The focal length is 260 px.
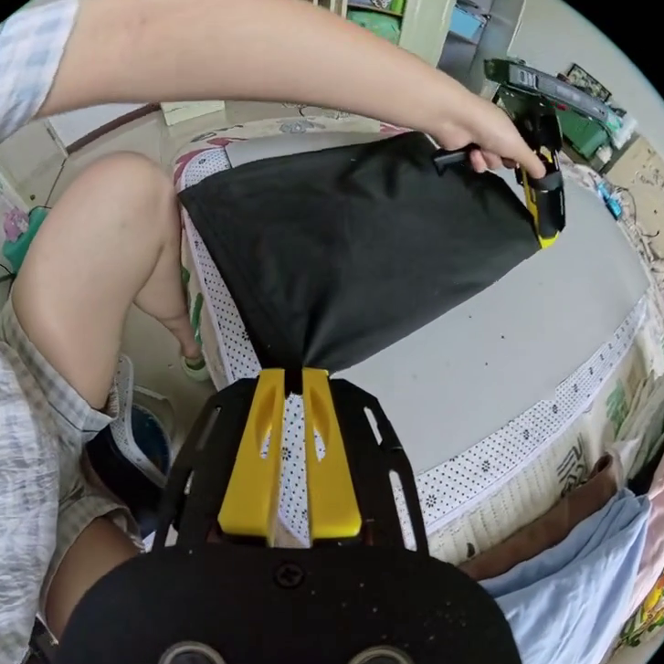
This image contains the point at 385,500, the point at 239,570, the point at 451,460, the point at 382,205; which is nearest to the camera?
the point at 239,570

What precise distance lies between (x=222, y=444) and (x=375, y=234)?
220mm

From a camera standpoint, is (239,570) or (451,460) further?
(451,460)

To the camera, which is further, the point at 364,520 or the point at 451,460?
the point at 451,460

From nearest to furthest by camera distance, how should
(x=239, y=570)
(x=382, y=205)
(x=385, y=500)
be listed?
(x=239, y=570), (x=385, y=500), (x=382, y=205)

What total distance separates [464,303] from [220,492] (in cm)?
24.2

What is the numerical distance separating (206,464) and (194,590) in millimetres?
38

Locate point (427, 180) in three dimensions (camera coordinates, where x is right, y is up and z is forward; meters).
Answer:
(0.123, 0.190, 0.290)

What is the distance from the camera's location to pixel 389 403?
18.6 centimetres

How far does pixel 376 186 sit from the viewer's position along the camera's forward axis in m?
0.27

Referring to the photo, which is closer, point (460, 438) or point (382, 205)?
point (460, 438)

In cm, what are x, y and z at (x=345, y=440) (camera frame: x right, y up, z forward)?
(0.5, -3.5, 7.8)

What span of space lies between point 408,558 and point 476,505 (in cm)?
18.0

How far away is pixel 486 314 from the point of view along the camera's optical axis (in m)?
0.23

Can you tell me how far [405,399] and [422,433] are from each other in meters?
0.03

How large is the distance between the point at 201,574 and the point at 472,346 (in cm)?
23.7

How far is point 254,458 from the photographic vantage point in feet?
0.22

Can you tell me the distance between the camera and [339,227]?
232 mm

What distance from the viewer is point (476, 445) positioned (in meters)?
0.18

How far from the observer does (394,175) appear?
0.922ft

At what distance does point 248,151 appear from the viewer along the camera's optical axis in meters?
0.29

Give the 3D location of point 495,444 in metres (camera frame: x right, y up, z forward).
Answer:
(0.138, -0.084, 0.178)

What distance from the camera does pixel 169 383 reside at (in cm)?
63.2
